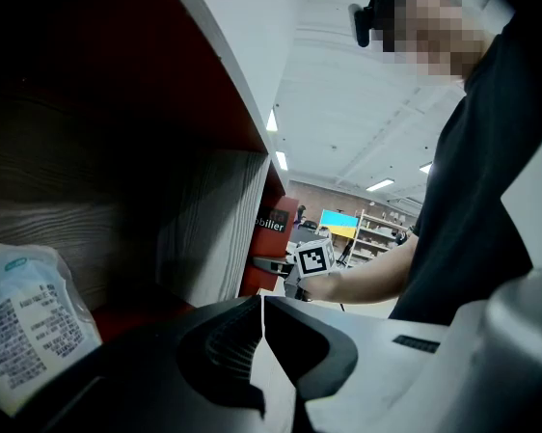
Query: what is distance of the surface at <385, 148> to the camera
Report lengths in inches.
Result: 88.4 inches.
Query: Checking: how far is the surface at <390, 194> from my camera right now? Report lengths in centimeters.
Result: 403.4 centimeters.
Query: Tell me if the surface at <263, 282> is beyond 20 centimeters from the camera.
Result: Yes.
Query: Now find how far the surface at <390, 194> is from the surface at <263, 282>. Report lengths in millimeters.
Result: 5427 millimeters.
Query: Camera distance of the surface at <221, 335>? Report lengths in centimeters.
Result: 5.8 centimeters.
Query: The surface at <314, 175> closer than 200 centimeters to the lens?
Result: No.
